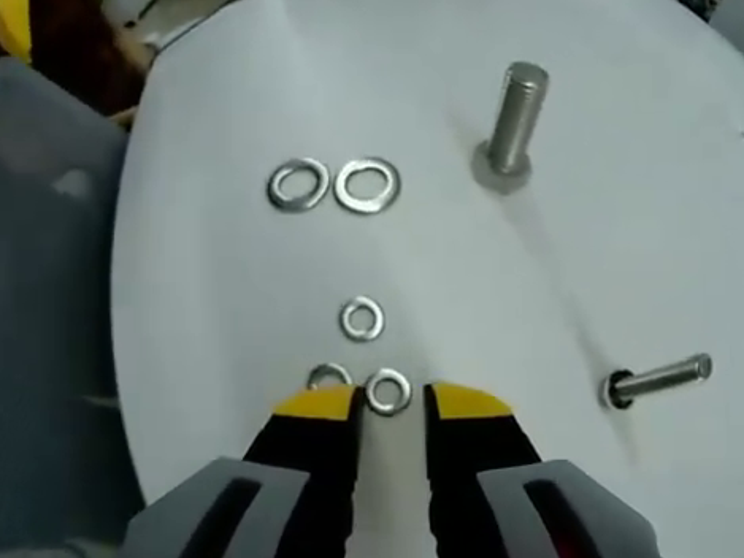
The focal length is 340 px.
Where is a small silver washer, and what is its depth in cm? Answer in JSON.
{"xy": [370, 164], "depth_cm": 18.4}
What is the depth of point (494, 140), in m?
0.154
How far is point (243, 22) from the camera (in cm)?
31.6
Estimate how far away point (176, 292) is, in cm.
15.4
